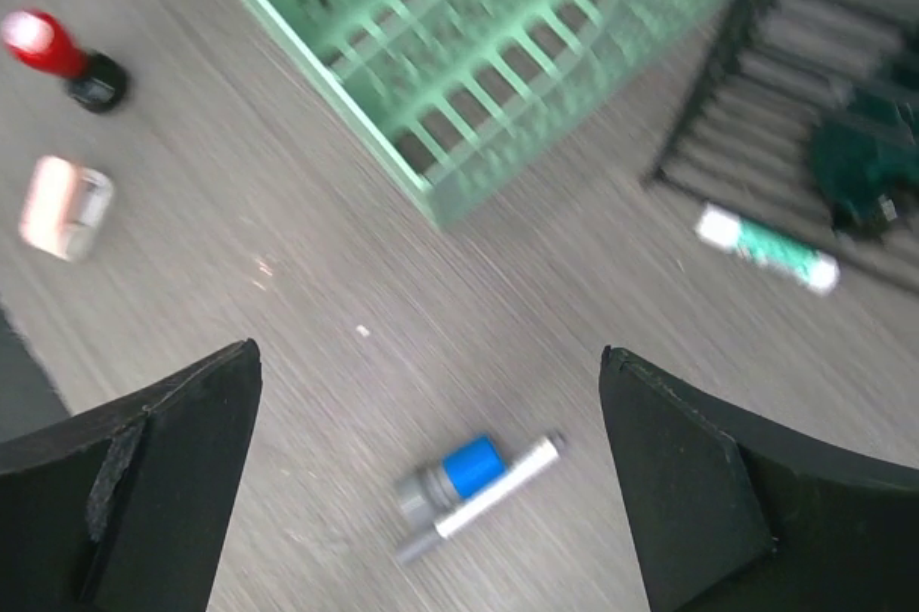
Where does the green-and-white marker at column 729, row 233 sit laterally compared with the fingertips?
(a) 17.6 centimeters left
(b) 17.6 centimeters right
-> b
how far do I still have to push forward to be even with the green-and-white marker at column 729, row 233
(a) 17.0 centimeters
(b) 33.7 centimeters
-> a
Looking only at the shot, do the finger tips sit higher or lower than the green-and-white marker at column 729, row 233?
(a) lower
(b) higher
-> a
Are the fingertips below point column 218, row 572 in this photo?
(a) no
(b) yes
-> a
